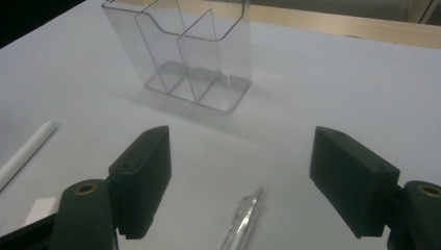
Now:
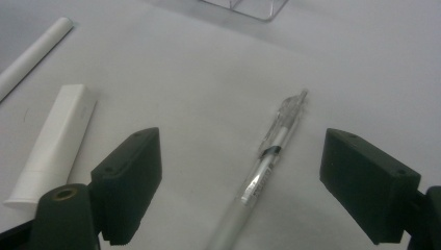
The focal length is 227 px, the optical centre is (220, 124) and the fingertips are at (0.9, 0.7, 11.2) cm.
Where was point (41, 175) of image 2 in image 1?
out of view
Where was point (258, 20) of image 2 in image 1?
[220, 111]
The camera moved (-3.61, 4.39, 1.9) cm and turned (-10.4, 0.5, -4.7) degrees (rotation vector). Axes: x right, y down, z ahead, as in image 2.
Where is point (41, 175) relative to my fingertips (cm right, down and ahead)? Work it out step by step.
In image 1: out of view, so can't triangulate
Estimated depth ≈ 13.2 cm
Right of the camera = (x − centre x) × depth / focal length = (41 − 220) × 13.2 / 227 = -10.4 cm
Down from the camera = (y − centre y) × depth / focal length = (175 − 124) × 13.2 / 227 = 3.0 cm
From the fingertips = (right, down, depth) − fingertips = (-10.4, 3.0, 13.2) − (0.9, 0.7, 11.2) = (-11.3, 2.3, 2.0) cm
Between the fingers? no
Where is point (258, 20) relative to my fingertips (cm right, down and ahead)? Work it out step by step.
In image 1: (220, 111)
Lens distortion: small
With the camera's turn undone = (220, 111) rotated by (10.4, -0.5, 4.7) degrees = (221, 69)
Disparity in y = 69 − 20 = 49 px
Pixels from centre = 69 − 124 = -55 px
Depth = (focal length × move down − pixels from centre × move ahead) / disparity = (227 × 4.39 − (-55) × 1.9) / 49 = (996.53 − (-104.5)) / 49 = 1101.03 / 49 = 22.5 cm
Right of the camera = (x − centre x) × depth / focal length = (258 − 220) × 22.5 / 227 = 3.8 cm
Down from the camera = (y − centre y) × depth / focal length = (20 − 124) × 22.5 / 227 = -10.3 cm
From the fingertips = (right, down, depth) − fingertips = (3.8, -10.3, 22.5) − (0.9, 0.7, 11.2) = (2.9, -11.0, 11.3) cm
Between the fingers? no
